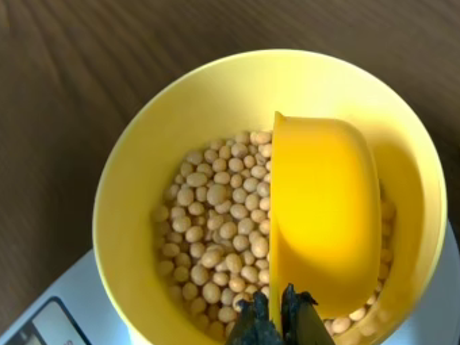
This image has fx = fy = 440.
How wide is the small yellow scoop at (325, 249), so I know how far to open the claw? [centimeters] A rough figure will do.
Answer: 3 cm.
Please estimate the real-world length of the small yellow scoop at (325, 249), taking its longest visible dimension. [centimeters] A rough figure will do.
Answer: 5 cm.
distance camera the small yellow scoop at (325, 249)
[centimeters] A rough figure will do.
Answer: 11 cm.
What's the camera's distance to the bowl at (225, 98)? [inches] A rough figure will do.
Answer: 7 in.
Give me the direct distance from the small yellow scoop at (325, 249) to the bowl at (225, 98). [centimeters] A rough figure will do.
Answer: 9 cm.
